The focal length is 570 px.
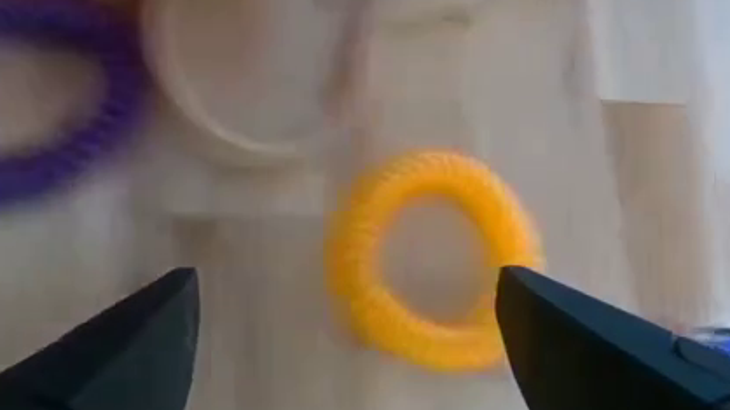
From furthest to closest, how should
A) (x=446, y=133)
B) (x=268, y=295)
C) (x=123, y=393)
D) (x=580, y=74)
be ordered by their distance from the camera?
(x=580, y=74), (x=446, y=133), (x=268, y=295), (x=123, y=393)

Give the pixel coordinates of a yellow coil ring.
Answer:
(430, 260)

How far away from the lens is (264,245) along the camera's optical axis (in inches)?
4.76

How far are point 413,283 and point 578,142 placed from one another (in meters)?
0.07

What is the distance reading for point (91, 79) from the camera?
0.357ft

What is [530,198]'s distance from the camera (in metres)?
0.15

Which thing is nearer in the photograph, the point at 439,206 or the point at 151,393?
the point at 151,393

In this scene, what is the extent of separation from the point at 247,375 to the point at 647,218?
121mm

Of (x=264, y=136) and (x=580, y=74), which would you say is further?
(x=580, y=74)

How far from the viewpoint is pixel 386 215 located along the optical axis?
12.9 cm

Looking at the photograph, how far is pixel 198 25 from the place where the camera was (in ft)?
0.40

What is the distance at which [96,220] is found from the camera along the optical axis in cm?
10.7

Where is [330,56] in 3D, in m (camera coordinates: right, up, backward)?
(-0.008, 0.035, -0.134)

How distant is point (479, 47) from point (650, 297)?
84 millimetres

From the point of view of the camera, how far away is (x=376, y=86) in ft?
0.45

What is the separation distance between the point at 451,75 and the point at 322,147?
4.2 cm

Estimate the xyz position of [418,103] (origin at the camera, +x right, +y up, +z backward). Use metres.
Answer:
(0.013, 0.025, -0.142)

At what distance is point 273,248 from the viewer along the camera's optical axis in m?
0.12
